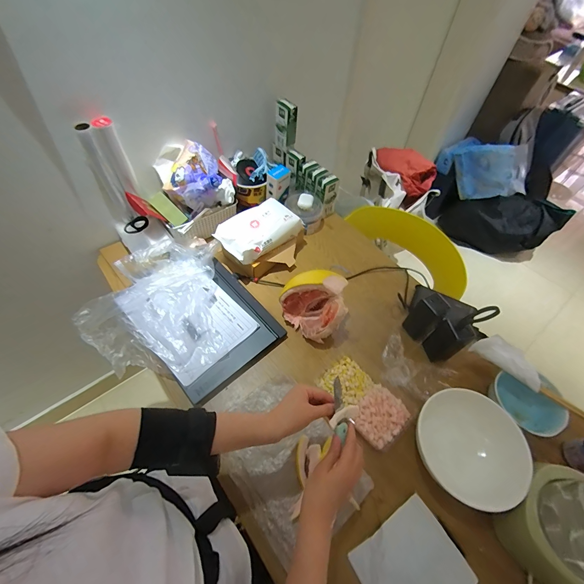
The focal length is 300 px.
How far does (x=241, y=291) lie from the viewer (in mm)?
780

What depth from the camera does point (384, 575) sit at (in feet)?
1.594

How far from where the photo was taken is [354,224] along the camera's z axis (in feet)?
3.444

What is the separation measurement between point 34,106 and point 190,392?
613mm

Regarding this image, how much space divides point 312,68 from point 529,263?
1.797m

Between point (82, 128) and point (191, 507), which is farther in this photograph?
point (82, 128)

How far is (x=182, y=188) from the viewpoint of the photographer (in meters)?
0.767

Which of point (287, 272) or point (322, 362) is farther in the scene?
point (287, 272)

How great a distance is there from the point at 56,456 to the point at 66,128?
0.625m

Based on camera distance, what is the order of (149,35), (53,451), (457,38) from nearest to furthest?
(53,451) → (149,35) → (457,38)

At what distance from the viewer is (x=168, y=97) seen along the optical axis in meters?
0.707

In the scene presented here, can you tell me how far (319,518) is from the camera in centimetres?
39.7

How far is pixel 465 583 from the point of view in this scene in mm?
481

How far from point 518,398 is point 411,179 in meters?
1.000

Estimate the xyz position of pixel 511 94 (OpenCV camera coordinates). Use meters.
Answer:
(1.208, -1.086, 1.632)

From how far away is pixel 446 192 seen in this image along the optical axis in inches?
74.03

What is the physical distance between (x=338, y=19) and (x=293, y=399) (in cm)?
102.4

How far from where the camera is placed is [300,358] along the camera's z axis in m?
0.704

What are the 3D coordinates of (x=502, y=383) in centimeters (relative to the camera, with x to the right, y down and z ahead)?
(47.3, 20.6, 66.8)

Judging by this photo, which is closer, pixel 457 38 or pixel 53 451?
pixel 53 451

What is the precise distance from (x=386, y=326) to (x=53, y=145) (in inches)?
33.33

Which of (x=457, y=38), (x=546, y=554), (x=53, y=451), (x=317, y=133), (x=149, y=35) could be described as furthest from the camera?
(x=457, y=38)

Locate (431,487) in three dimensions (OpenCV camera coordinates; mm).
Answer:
(272, 382, 580)
